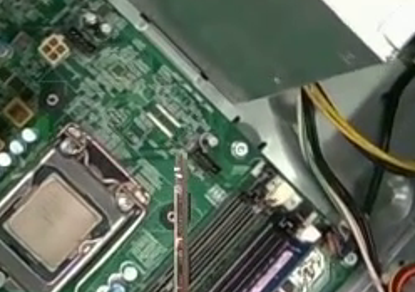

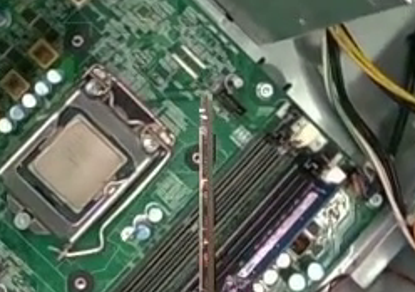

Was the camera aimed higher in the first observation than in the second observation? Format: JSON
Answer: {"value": "yes"}
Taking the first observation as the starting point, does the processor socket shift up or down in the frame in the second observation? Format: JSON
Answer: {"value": "up"}
